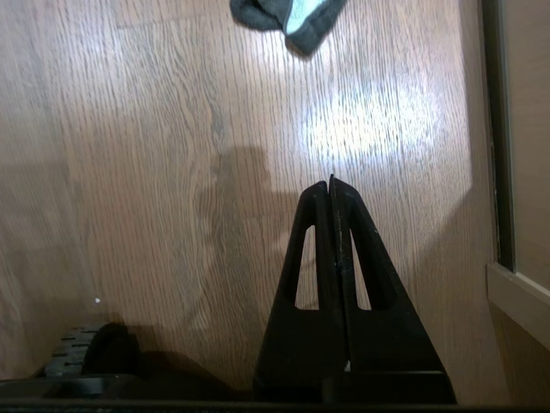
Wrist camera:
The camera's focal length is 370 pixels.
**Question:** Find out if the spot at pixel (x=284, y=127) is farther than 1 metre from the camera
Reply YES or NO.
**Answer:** NO

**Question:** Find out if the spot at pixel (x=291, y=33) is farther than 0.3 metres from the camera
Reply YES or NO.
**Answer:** YES

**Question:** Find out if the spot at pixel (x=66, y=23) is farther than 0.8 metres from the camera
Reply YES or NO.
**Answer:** NO

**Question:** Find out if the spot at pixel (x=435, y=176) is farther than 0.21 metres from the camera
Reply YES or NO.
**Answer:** YES

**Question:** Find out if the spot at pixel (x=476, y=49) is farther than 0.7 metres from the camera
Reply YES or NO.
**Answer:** NO

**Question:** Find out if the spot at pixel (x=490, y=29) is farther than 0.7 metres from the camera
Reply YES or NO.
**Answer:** NO

